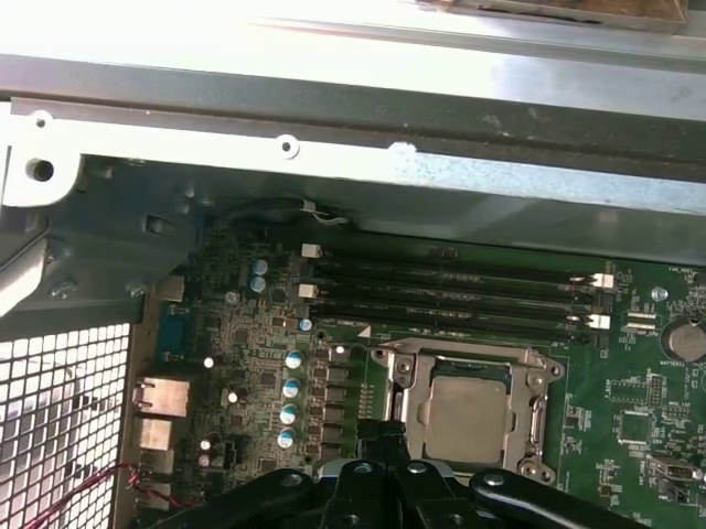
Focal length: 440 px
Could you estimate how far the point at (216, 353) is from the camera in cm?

23.3 centimeters

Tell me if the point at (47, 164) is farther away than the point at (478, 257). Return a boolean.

false

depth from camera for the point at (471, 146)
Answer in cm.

8.6 centimeters

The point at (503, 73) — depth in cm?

26.2 centimeters

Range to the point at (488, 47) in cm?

26.3 centimeters

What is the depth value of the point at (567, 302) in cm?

22.9 centimeters

